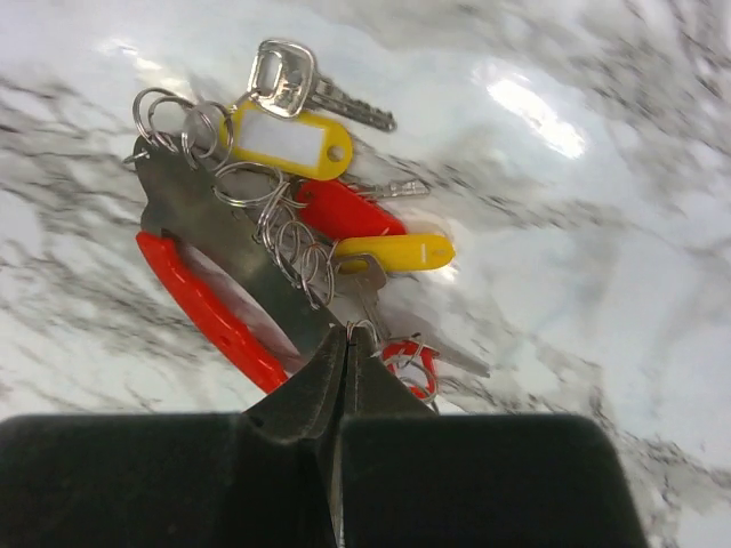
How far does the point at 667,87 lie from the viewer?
0.487ft

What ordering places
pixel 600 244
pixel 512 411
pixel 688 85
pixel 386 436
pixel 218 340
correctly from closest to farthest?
pixel 386 436, pixel 688 85, pixel 600 244, pixel 218 340, pixel 512 411

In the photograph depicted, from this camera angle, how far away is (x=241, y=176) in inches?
6.29

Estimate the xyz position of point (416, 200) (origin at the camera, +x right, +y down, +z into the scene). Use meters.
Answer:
(0.019, -0.030, 0.177)

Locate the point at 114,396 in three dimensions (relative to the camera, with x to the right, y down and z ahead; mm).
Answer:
(-144, 68, 253)

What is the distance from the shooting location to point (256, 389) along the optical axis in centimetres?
23.9

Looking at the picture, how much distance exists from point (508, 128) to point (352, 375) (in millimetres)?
110

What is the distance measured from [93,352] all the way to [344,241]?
0.160 meters

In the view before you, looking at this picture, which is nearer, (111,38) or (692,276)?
(111,38)

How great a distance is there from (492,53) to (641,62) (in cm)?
4.8

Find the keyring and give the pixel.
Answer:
(338, 210)

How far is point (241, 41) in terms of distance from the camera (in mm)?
154

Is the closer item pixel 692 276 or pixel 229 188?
pixel 229 188

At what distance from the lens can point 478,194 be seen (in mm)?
173

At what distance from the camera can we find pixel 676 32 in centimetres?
14.0

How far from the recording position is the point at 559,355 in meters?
0.209

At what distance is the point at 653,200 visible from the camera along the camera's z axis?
168 millimetres

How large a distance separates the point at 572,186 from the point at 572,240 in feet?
0.074
